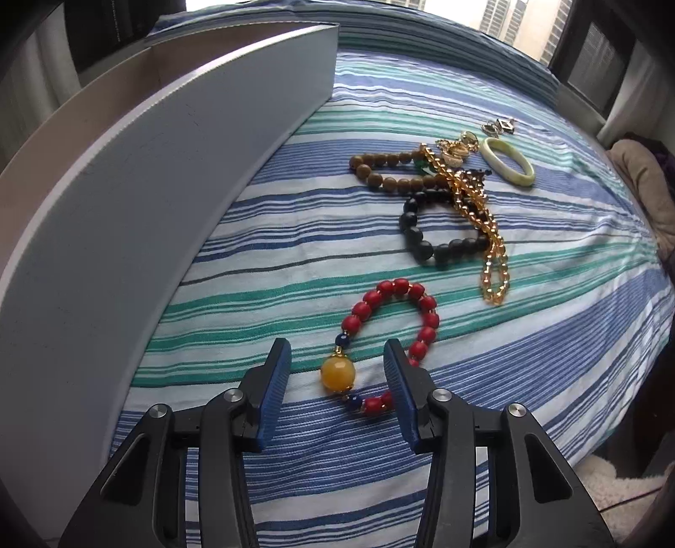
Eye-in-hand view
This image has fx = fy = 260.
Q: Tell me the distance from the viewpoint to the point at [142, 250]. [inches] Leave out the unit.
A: 3.9
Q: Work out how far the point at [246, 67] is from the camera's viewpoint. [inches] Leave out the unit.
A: 4.4
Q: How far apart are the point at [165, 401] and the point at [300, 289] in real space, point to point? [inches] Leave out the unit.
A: 4.0
